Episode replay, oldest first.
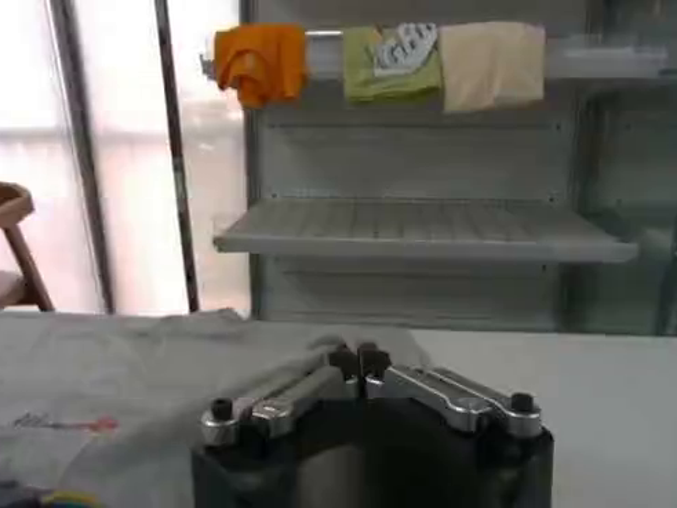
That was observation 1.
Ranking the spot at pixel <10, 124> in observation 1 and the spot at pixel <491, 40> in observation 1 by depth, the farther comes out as the spot at pixel <10, 124> in observation 1.
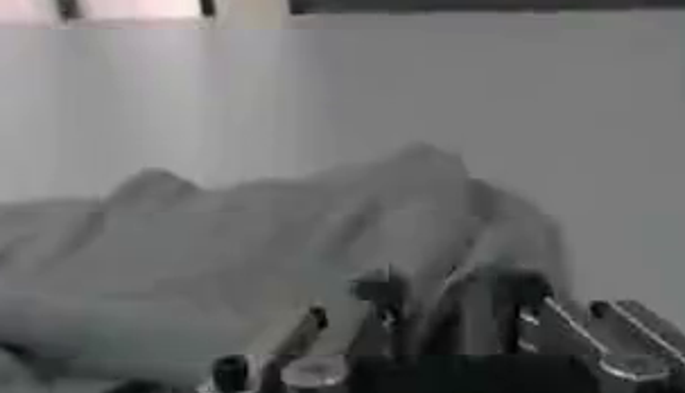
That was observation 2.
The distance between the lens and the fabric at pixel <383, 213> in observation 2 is 0.30m.
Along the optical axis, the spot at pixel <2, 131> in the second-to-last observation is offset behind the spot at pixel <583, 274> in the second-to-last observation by 0.49m.
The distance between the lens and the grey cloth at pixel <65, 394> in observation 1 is 0.36m.
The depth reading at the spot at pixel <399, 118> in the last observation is 0.42m.
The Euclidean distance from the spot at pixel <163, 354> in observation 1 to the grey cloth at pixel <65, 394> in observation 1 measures 0.08m.
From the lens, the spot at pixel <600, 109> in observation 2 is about 0.41m away.
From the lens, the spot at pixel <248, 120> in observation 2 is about 0.44m away.
